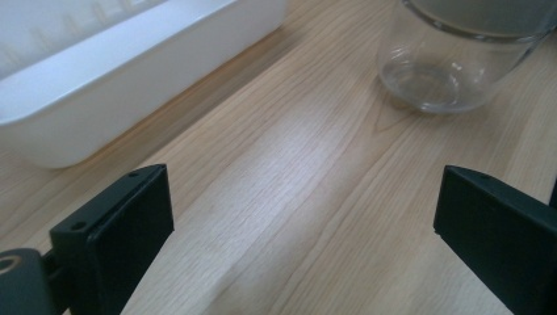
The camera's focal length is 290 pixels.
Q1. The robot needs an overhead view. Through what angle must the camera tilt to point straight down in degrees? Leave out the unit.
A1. 34

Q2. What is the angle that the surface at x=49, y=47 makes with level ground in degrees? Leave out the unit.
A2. 57

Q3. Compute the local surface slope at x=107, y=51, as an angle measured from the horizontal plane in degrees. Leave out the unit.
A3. 2

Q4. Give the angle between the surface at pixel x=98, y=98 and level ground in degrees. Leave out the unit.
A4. 82

